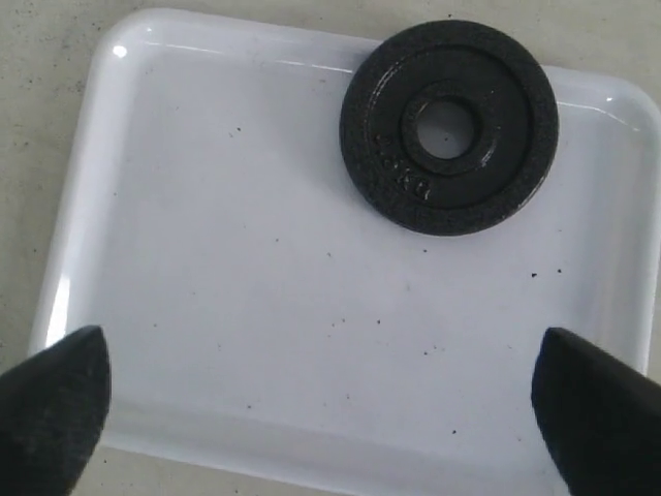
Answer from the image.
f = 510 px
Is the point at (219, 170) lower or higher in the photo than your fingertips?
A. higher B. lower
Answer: A.
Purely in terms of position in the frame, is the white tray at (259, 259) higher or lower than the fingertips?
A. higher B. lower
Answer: A.
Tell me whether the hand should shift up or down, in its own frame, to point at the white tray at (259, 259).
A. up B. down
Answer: B.
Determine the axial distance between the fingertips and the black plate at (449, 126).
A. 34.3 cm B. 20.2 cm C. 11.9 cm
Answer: C.
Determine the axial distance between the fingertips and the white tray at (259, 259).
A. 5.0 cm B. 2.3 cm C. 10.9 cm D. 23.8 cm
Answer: C.
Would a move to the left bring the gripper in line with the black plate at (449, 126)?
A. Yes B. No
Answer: B.
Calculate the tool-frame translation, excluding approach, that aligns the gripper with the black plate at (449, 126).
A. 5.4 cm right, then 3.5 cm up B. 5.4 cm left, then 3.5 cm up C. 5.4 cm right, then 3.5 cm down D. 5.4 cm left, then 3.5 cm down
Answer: A.
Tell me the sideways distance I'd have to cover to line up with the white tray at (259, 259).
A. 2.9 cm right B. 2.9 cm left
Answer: B.
